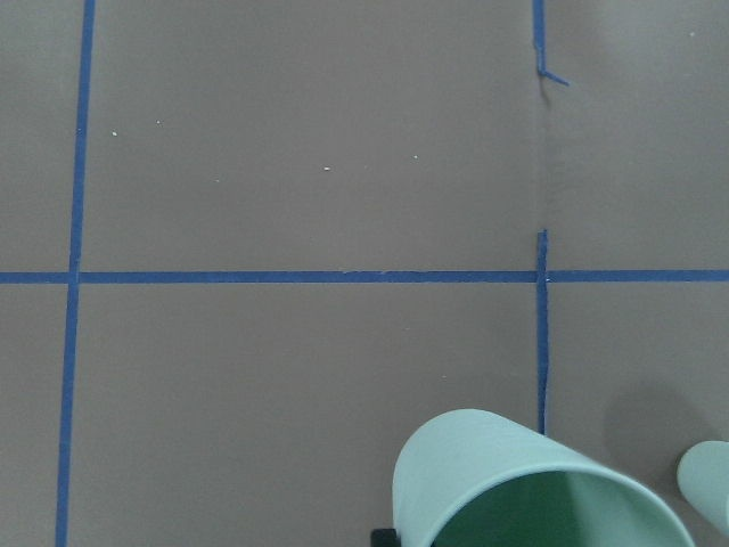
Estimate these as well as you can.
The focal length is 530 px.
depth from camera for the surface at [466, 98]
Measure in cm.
45.9

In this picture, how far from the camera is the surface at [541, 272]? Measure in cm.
44.6

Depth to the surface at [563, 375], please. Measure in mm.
439

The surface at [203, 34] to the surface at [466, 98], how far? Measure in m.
0.241

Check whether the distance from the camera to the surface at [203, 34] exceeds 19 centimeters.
yes

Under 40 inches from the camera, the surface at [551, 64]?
yes

